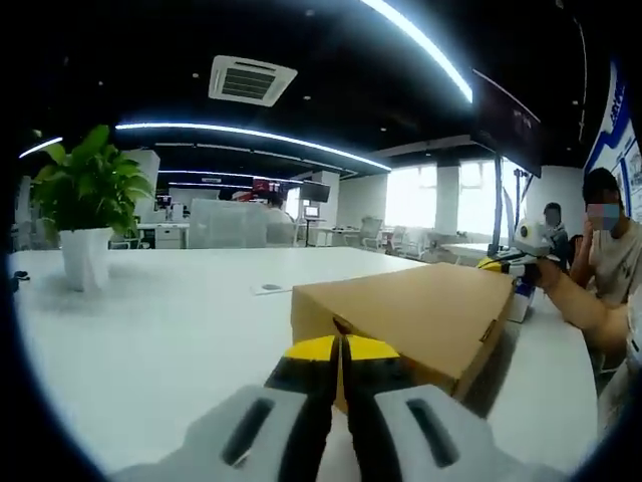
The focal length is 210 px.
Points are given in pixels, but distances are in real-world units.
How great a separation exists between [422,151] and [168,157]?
6363mm

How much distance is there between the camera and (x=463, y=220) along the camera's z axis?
3882 millimetres

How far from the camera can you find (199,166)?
4.691m

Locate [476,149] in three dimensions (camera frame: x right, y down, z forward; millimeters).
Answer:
(2971, -2002, 3410)

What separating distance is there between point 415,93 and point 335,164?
3.327 meters

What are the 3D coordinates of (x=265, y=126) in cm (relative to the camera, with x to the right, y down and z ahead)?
(-130.0, -215.4, 327.9)

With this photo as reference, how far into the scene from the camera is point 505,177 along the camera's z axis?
115.90 inches

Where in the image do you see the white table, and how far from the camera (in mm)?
(171, 331), 205 mm

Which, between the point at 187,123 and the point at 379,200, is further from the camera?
the point at 379,200

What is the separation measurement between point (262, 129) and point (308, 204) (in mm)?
1746

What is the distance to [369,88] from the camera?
2257 mm

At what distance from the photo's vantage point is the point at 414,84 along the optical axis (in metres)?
2.033

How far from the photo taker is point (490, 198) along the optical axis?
3395 mm

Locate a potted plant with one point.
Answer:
(88,216)

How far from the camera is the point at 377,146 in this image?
4.322 meters

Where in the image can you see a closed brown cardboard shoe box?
(416, 313)

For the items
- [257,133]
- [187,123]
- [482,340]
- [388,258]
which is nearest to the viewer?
[482,340]

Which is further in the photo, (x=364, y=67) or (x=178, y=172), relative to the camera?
(x=178, y=172)

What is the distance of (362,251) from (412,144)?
396.1 centimetres

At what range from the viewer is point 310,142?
13.325 feet
